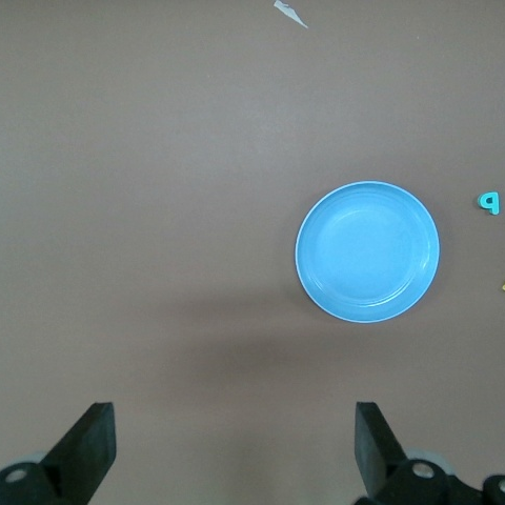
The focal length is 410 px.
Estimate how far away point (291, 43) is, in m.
0.543
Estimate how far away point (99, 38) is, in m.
0.546
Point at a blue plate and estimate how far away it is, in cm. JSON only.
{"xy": [367, 242], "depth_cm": 57.4}
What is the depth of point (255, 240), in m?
0.583
